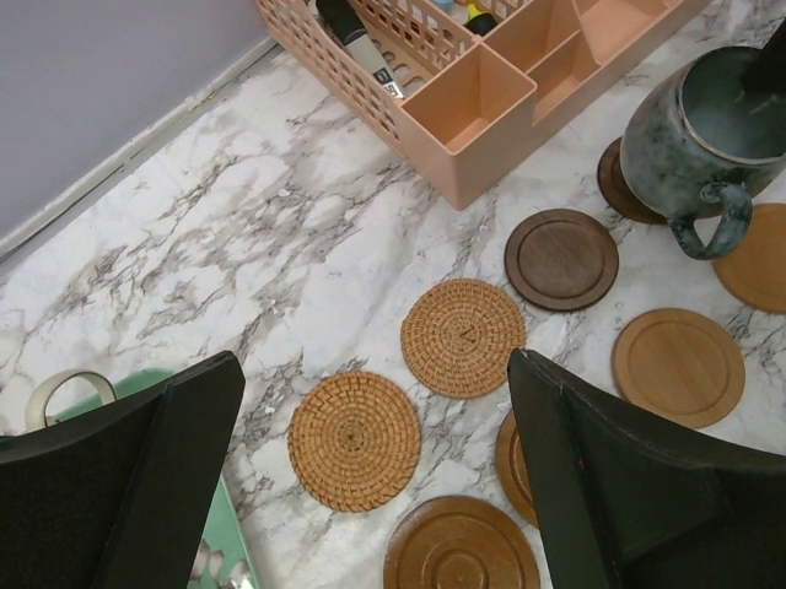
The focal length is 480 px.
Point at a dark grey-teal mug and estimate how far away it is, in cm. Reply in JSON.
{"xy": [676, 165], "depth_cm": 29.4}
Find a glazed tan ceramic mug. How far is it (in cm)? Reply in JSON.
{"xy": [37, 399], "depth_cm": 33.2}
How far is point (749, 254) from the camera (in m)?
0.367
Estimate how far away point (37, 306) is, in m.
0.477
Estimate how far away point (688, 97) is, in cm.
30.1
